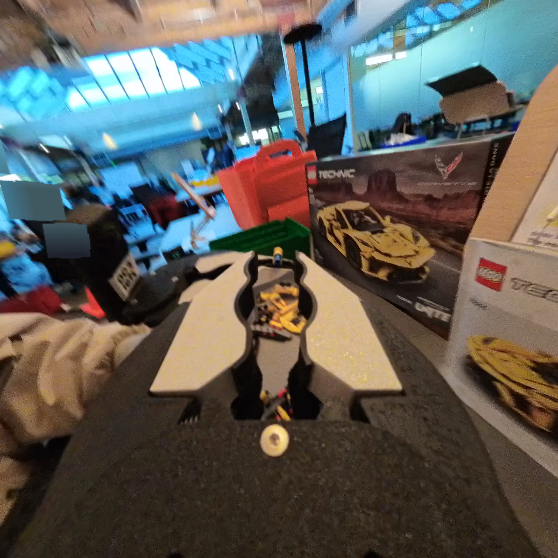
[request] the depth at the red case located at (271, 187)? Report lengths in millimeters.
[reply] 763 millimeters
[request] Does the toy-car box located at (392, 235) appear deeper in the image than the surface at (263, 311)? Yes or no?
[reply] no
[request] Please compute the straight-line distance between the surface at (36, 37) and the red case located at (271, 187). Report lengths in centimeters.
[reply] 495.9 centimeters
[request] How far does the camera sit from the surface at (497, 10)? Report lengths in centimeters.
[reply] 270.8 centimeters
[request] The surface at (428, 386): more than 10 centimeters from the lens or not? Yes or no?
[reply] no
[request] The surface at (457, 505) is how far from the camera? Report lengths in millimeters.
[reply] 41 millimeters
